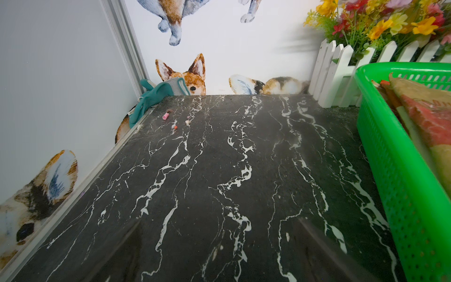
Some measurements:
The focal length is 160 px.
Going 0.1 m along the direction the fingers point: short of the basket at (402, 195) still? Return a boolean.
false
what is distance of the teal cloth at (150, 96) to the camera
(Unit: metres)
0.444
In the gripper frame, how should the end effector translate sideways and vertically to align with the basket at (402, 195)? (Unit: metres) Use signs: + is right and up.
(0.165, -0.021)
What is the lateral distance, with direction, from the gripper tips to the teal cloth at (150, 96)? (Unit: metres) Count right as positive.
-0.196
